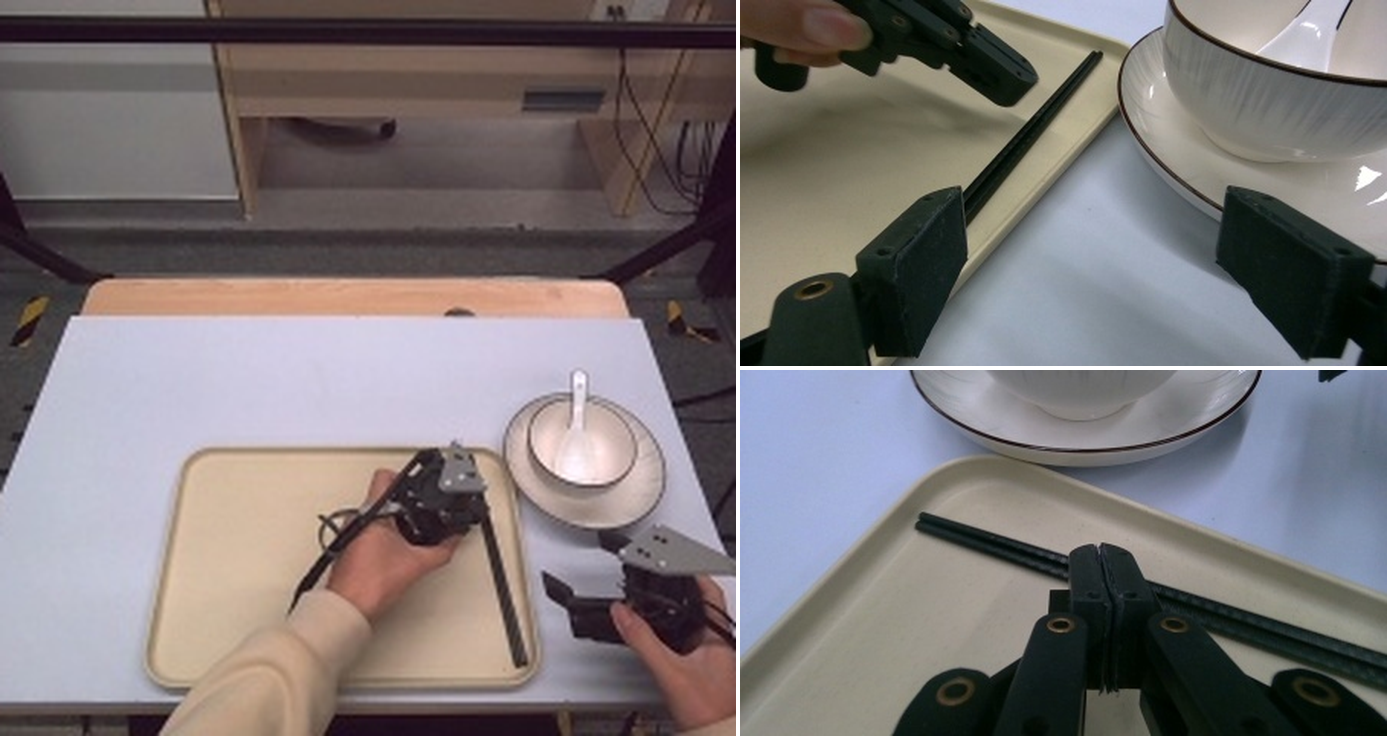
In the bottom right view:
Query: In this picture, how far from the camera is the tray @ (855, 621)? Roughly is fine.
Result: About 12cm.
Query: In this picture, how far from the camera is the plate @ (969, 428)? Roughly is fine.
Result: About 13cm.
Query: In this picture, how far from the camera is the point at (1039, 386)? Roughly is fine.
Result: About 13cm.
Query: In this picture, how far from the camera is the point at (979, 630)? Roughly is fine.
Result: About 12cm.
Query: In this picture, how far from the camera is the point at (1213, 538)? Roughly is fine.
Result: About 13cm.
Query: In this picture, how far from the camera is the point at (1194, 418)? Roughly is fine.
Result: About 16cm.
